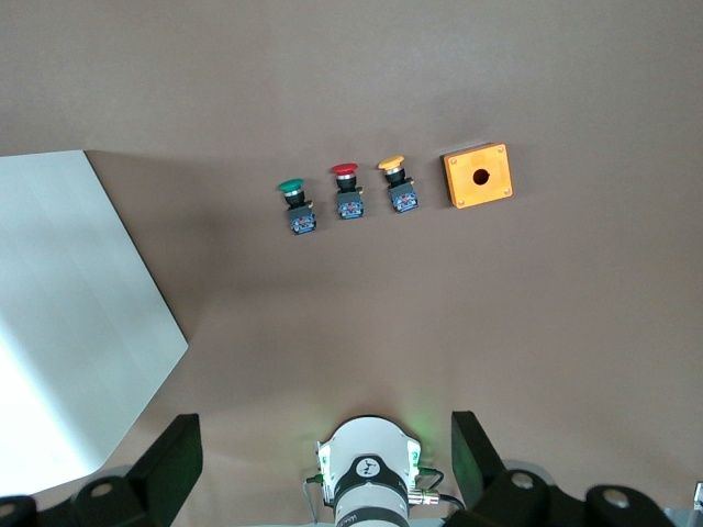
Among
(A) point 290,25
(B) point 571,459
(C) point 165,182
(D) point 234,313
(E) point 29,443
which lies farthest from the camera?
(B) point 571,459

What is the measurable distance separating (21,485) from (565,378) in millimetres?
781

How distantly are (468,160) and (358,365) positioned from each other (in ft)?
1.26

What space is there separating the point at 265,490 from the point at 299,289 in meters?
0.44

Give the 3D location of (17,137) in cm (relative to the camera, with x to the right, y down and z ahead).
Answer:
(-49.7, -18.8, 62.1)

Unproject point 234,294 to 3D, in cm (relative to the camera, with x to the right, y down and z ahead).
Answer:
(-19.6, 4.9, 69.8)

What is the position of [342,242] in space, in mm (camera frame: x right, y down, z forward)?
(-19, -36, 665)

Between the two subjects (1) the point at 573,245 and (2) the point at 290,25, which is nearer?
(2) the point at 290,25

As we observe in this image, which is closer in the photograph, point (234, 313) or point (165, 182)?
point (165, 182)

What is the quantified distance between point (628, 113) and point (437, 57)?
28.3 centimetres

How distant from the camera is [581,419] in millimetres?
765

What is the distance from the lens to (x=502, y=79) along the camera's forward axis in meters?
0.58

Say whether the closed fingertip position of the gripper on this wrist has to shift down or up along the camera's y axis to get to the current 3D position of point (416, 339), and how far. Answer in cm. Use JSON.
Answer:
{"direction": "down", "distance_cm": 6.6}

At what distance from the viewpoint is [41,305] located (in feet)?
1.50

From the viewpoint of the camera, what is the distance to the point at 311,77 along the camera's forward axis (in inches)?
23.15

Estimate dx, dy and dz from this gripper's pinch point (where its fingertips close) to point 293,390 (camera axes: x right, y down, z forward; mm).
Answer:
(-96, 163, 591)

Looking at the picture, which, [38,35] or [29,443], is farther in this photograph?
[38,35]

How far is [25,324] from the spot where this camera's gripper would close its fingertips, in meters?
0.42

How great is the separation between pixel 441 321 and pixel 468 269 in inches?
3.88

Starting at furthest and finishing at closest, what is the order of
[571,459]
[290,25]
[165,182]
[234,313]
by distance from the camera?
[571,459]
[234,313]
[165,182]
[290,25]

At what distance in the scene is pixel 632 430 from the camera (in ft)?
2.53

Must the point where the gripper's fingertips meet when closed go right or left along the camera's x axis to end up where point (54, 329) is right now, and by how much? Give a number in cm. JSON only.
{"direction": "left", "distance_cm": 31.9}

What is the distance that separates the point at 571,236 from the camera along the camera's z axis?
25.78 inches

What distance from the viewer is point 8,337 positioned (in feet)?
1.34

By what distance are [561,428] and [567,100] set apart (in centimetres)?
56.6

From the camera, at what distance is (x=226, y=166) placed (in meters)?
0.63

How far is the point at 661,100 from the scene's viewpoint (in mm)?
589
